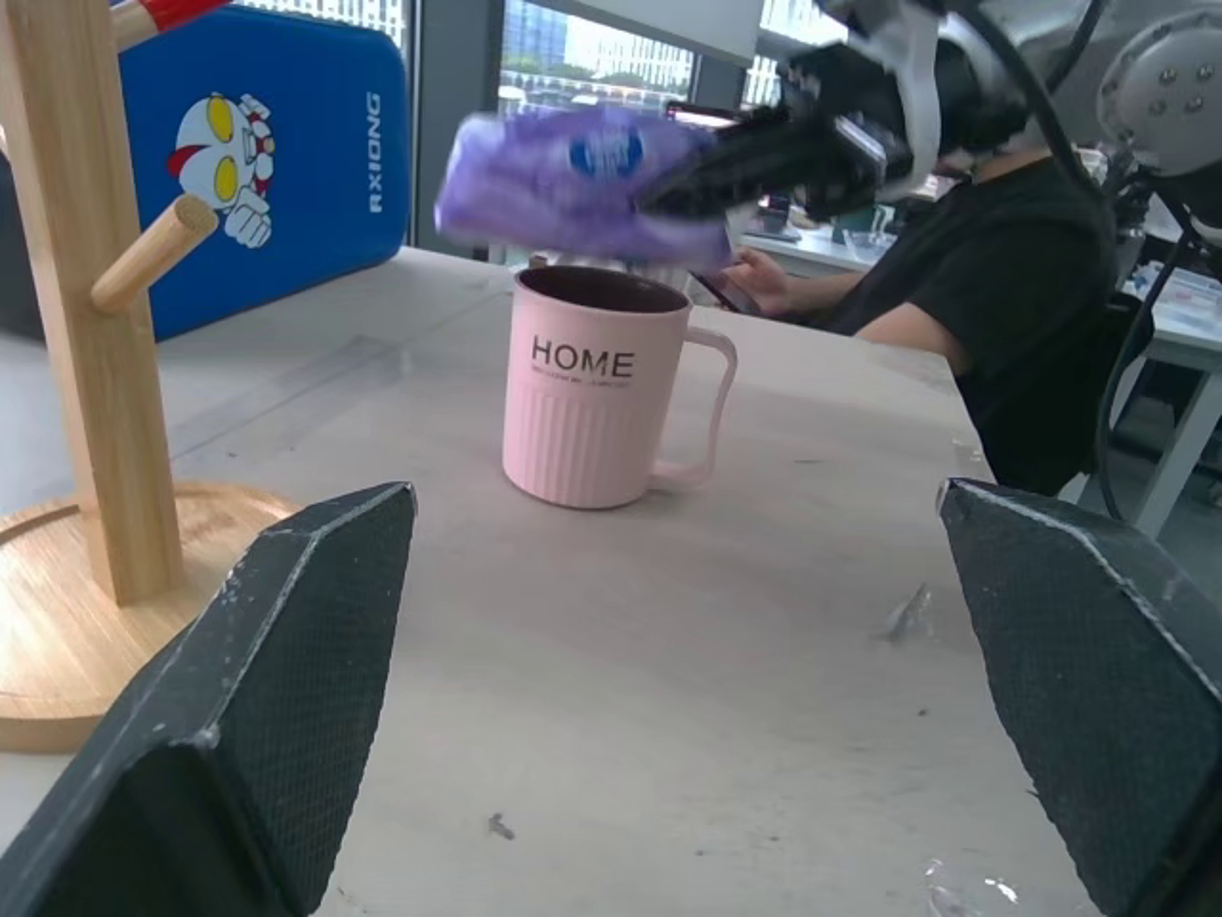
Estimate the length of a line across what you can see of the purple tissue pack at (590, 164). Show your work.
True size ≈ 5.6 cm
Endpoints: (581, 252), (597, 107)
Size in pixels = √((597 − 581)² + (252 − 107)²) = 146 px
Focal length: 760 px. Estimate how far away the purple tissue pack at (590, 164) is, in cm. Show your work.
Depth = focal length × true size / size in pixels = 760 × 5.6 / 146 = 29.2 cm
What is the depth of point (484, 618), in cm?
27.3
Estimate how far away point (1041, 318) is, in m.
0.788
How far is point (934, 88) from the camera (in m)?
0.291
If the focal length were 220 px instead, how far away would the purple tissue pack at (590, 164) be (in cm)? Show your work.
Depth = focal length × true size / size in pixels = 220 × 5.6 / 146 = 8.4 cm
